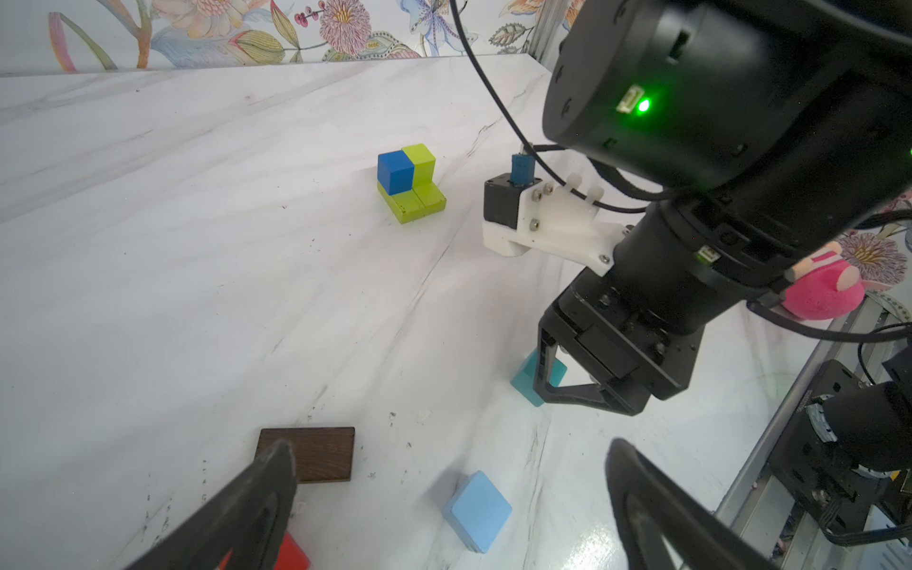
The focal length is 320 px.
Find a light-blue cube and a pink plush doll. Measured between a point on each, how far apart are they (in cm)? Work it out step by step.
Light-blue cube: pixel (476, 511), depth: about 19.7 cm
Pink plush doll: pixel (824, 293), depth: about 36.7 cm
Gap across the image: about 42.9 cm
Depth gap = 36.7 - 19.7 = 17.0 cm
Straight-line distance = sqrt(gap across the image^2 + depth gap^2) = sqrt(42.9^2 + 17.0^2) = 46.1 cm
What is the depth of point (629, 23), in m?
0.085
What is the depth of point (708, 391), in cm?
32.2
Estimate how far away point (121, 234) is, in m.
0.279
